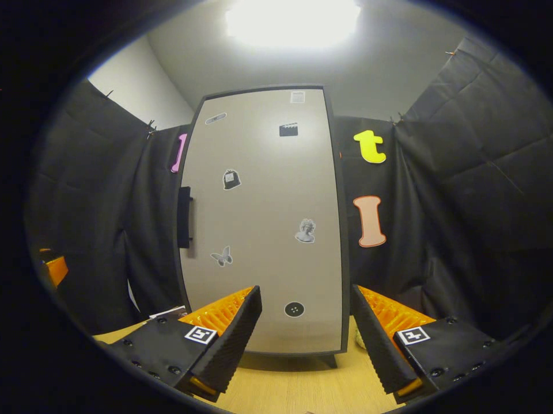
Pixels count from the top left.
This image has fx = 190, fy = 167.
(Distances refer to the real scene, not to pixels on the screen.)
how far apart pixel [243, 104] and pixel [292, 76]
Answer in a sentence.
Answer: As the crow flies, pixel [243, 104] to pixel [292, 76] is 2.06m.
Could you estimate how much farther pixel [177, 122] is from the camera than pixel [292, 76]? Answer in a sentence.
Answer: Along the optical axis, pixel [177, 122] lies beyond pixel [292, 76] by 0.59m.
What depth would a depth sensor at the camera report for pixel [243, 104]? Answer in a sentence.
Answer: The depth of pixel [243, 104] is 0.43m.
Estimate the distance that separates pixel [254, 100] and pixel [177, 122]. Answer in a sentence.
Answer: Between pixel [254, 100] and pixel [177, 122], the distance is 2.76m.
Is pixel [246, 82] located more distant from the camera compared to pixel [207, 209]?
Answer: yes
Determine the distance from pixel [250, 80] to pixel [207, 209]. Answer in a sentence.
Answer: Pixel [250, 80] and pixel [207, 209] are 2.36m apart.
Which would the camera see as farther away: pixel [254, 100] or pixel [250, 80]? Answer in a sentence.
Answer: Looking at pixel [254, 100] and pixel [250, 80], the one further back is pixel [250, 80].
